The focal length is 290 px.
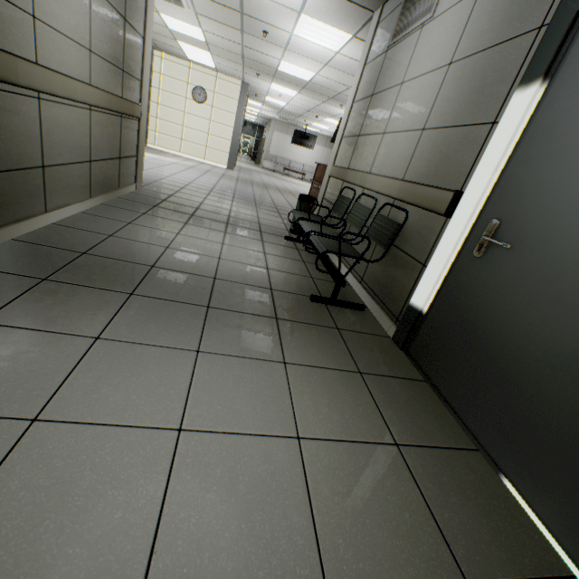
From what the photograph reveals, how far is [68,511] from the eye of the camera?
0.84 meters

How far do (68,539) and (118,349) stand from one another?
808 millimetres

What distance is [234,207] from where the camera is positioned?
5477 millimetres

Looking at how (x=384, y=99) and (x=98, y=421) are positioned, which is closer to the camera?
(x=98, y=421)

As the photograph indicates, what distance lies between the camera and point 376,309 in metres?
2.68

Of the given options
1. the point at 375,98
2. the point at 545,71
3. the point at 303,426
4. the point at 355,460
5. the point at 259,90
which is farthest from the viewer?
the point at 259,90

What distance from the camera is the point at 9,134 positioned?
196 cm

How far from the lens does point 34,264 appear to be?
75.8 inches

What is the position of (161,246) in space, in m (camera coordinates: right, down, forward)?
(-1.24, -0.42, 2.80)

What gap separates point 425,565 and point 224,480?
2.39 feet

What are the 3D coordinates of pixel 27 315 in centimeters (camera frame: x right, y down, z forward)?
(-135, 13, 149)

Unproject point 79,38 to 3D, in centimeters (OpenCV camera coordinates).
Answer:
(-181, -216, 250)

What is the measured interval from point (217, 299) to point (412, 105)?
8.57 ft

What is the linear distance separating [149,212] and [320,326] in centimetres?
281

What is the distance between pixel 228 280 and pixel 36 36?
2.16m

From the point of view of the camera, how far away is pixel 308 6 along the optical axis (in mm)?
4598

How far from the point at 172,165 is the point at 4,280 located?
8.06 m

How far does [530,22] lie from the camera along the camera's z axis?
1.70m

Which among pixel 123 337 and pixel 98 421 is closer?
pixel 98 421

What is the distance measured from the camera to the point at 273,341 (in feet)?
6.19

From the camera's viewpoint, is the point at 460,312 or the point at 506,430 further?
the point at 460,312

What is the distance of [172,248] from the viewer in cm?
283

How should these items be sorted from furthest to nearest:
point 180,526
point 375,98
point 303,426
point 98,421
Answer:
point 375,98, point 303,426, point 98,421, point 180,526
